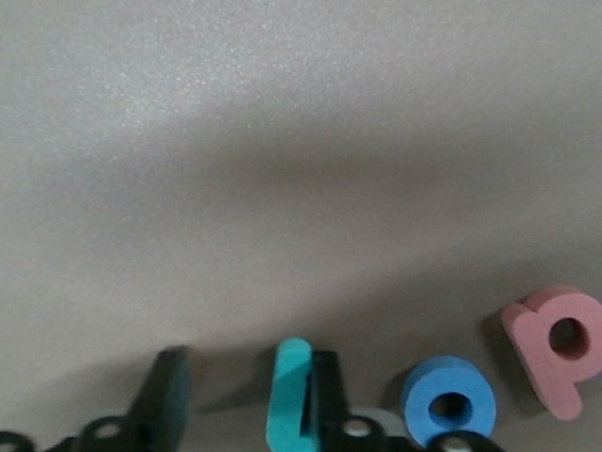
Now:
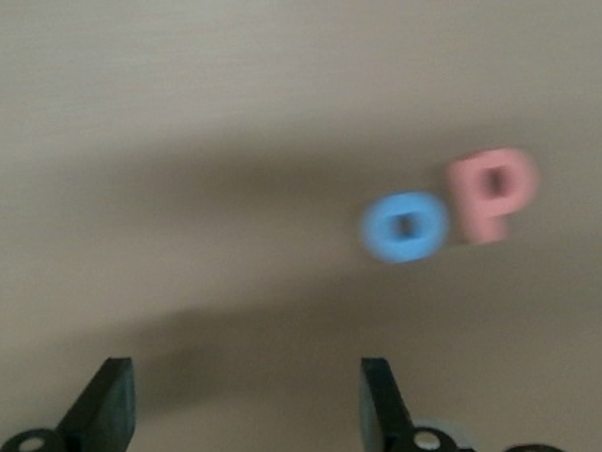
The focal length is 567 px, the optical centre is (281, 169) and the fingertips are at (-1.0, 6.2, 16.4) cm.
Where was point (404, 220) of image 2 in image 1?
[449, 398]
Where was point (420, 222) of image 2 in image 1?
[467, 401]
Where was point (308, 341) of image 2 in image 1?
out of view
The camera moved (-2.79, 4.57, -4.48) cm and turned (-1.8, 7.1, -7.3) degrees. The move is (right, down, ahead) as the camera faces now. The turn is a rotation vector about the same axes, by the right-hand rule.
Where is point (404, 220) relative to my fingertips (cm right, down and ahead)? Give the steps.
Match in image 1: (449, 398)
Lens distortion: small
With the camera's turn undone = (449, 398) rotated by (1.8, -7.1, 7.3) degrees = (346, 386)
Disparity in y = 386 - 220 = 166 px
Pixels from centre = 386 - 169 = 217 px
Depth = (focal length · move down - pixels from centre · move ahead) / disparity = (567 · 4.57 - 217 · (-4.48)) / 166 = (2591.19 - (-972.16)) / 166 = 3563.35 / 166 = 21.5 cm
Right of the camera = (x - centre x) · depth / focal length = (404 - 281) · 21.5 / 567 = 4.7 cm
Down from the camera = (y - centre y) · depth / focal length = (220 - 169) · 21.5 / 567 = 1.9 cm
Offset = (right, down, depth) - fingertips = (4.7, 1.9, 21.5) - (-1.0, 6.2, 16.4) = (5.7, -4.3, 5.1) cm
Is that point where the fingertips would close? no
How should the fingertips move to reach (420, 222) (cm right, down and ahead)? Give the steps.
Match in image 1: (467, 401)
Lens distortion: small
With the camera's turn undone = (467, 401) rotated by (1.8, -7.1, 7.3) degrees = (362, 391)
Disparity in y = 391 - 222 = 169 px
Pixels from centre = 391 - 169 = 222 px
Depth = (focal length · move down - pixels from centre · move ahead) / disparity = (567 · 4.57 - 222 · (-4.48)) / 169 = (2591.19 - (-994.56)) / 169 = 3585.75 / 169 = 21.2 cm
Right of the camera = (x - centre x) · depth / focal length = (420 - 281) · 21.2 / 567 = 5.2 cm
Down from the camera = (y - centre y) · depth / focal length = (222 - 169) · 21.2 / 567 = 2.0 cm
Offset = (right, down, depth) - fingertips = (5.2, 2.0, 21.2) - (-1.0, 6.2, 16.4) = (6.2, -4.2, 4.8) cm
Is that point where the fingertips would close? no
